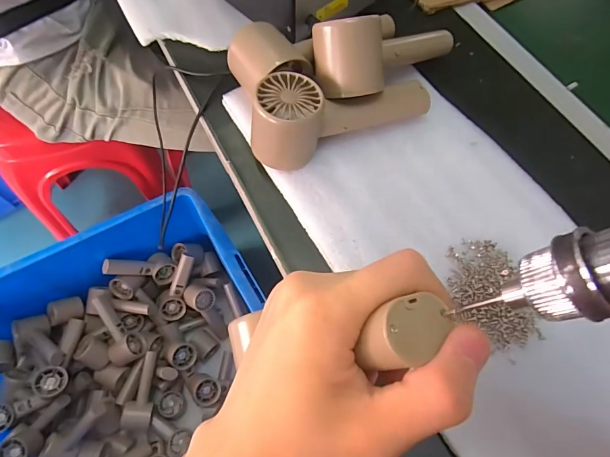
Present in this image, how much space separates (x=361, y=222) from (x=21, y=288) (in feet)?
2.50

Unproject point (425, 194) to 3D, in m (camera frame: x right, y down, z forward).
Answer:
(0.101, -0.028, 0.317)

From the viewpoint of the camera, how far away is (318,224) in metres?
0.31

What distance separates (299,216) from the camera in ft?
1.03

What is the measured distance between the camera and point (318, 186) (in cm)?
32.0

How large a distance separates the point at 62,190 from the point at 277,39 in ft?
3.26

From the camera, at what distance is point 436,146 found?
0.34m

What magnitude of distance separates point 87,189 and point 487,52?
1.07 m

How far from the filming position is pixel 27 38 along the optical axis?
54.2 cm

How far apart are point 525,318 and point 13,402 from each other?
3.143ft

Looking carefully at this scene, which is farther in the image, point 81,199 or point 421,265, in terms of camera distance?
point 81,199

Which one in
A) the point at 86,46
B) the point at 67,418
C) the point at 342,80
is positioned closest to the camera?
the point at 342,80

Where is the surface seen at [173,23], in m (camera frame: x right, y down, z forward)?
(-0.134, -0.208, 0.387)

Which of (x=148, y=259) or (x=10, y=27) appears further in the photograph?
(x=148, y=259)

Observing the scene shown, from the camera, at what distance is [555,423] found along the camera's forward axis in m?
0.24

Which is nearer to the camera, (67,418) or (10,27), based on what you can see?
(10,27)

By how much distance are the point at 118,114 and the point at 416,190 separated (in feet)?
1.66

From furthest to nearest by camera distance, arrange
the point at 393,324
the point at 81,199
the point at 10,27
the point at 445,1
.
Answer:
the point at 81,199 → the point at 10,27 → the point at 445,1 → the point at 393,324

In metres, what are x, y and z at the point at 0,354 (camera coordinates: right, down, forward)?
(-0.637, 0.265, 0.795)

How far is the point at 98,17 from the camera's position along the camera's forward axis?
0.60m

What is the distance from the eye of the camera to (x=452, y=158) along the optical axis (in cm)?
33.0

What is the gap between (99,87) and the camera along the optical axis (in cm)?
59.1

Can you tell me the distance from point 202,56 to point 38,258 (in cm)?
55.8
